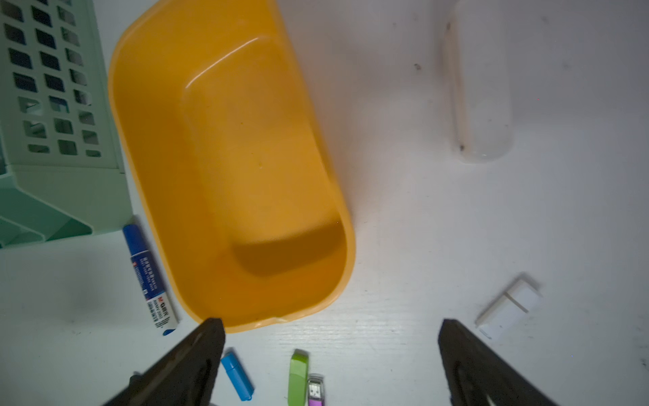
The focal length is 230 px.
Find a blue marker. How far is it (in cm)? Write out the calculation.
Pixel: (165, 322)
Endpoints: (130, 224), (169, 333)
Size in pixels = √((169 − 130)² + (333 − 224)²) = 116 px
Actual size ≈ 12.9 cm
Depth = focal length × actual size / size in pixels = 230 × 12.9 / 116 = 25.6 cm
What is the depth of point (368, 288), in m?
0.22
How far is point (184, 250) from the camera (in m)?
0.21
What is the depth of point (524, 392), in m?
0.06
